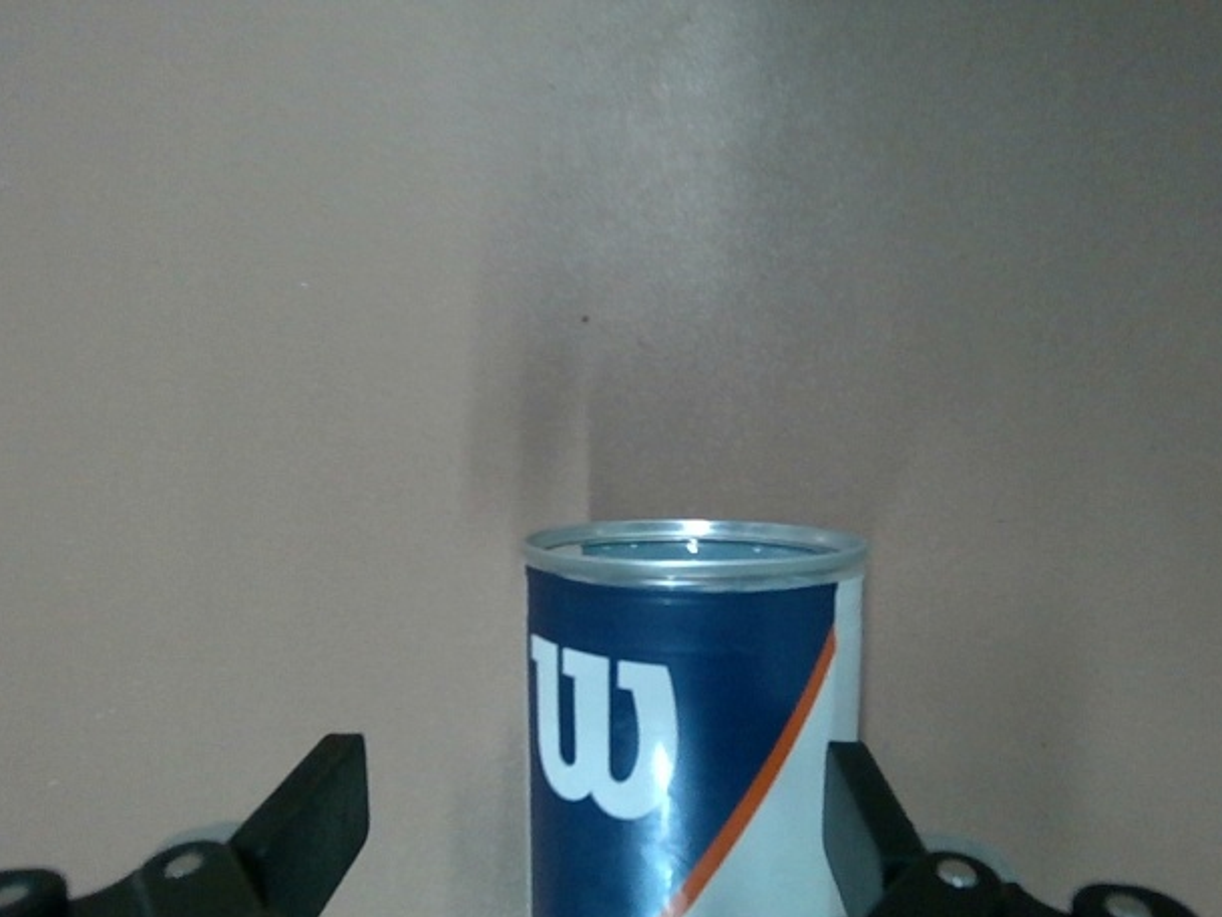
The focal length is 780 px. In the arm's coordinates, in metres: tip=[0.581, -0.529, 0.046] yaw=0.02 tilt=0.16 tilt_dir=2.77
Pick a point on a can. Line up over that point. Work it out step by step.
Can: pixel (694, 644)
Going straight down, the gripper lands at: (596, 785)
Offset right in the picture ≈ 0.024 m
Offset up in the picture ≈ 0.035 m
Picture right, in the arm's axes = (cos(yaw), sin(yaw)) = (cos(0.02), sin(0.02)) = (1.000, 0.020)
Picture up, in the arm's axes = (-sin(yaw), cos(yaw)) = (-0.020, 1.000)
Move = offset right * picture right + offset up * picture up = 0.024 * (1.000, 0.020) + 0.035 * (-0.020, 1.000) = (0.023, 0.035) m
Target = tip + move = (0.581, -0.529) + (0.023, 0.035) = (0.604, -0.494) m
Length of the move = sqrt(0.023^2 + 0.035^2) = 0.042 m
Lined up before the move (within 0.02 m)? 0.042 >= 0.02, so no
